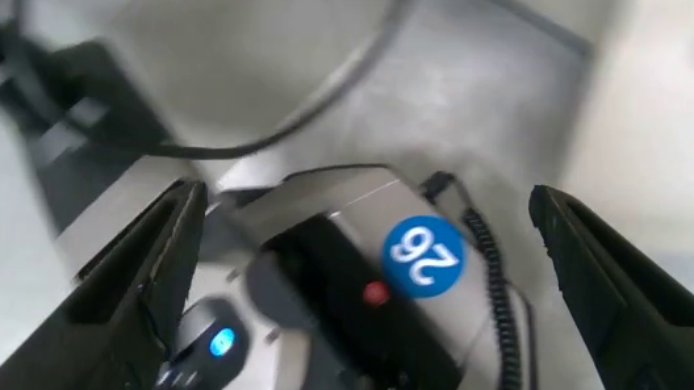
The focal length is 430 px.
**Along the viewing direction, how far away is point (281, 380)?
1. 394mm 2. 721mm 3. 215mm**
1. 394mm

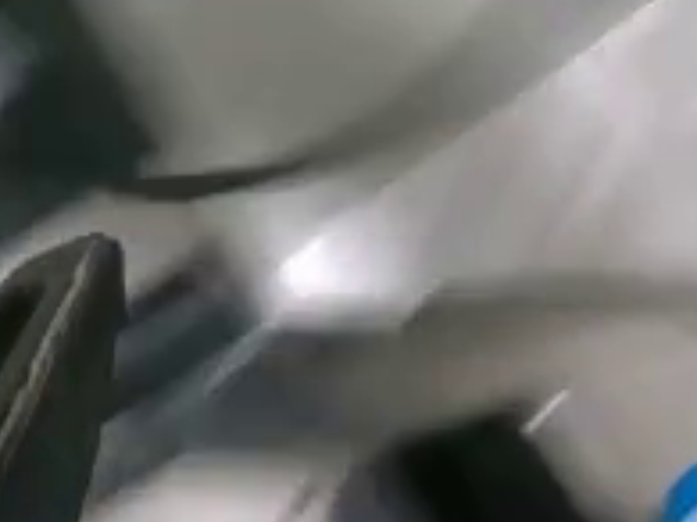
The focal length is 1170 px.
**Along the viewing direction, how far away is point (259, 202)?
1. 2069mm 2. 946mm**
2. 946mm

